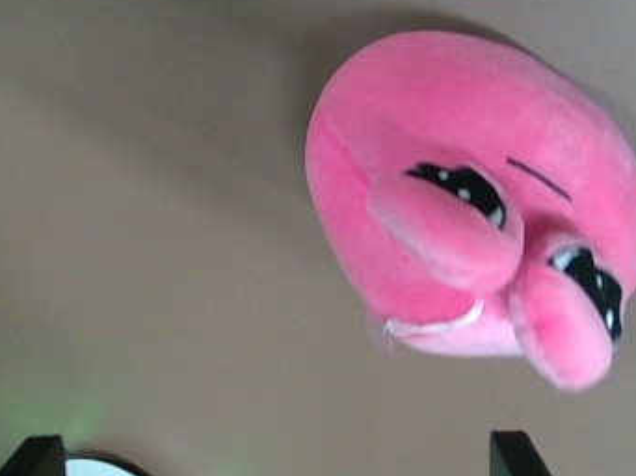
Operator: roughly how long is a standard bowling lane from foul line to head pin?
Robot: about 18 metres (60 feet)
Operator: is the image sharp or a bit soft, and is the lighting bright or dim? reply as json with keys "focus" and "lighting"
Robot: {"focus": "a bit soft", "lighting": "dim"}
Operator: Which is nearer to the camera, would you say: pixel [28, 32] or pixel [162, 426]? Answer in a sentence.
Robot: Of pixel [28, 32] and pixel [162, 426], the camera is closer to pixel [28, 32].
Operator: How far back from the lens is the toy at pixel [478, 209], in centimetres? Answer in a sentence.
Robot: The toy at pixel [478, 209] is at a depth of 26.7 cm.
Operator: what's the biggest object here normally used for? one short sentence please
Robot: it's normally used for cuddling or playing with.
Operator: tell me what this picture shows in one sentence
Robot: a pink plush toy with black and white eye details lies on a plain greyish-brown surface, with dark gripper tips and part of a round white thing with a dark rim at the bottom edge.
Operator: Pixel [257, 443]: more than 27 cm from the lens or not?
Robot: Yes
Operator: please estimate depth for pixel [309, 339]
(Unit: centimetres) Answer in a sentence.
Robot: From the viewpoint of this photo, pixel [309, 339] is 53.6 cm away.
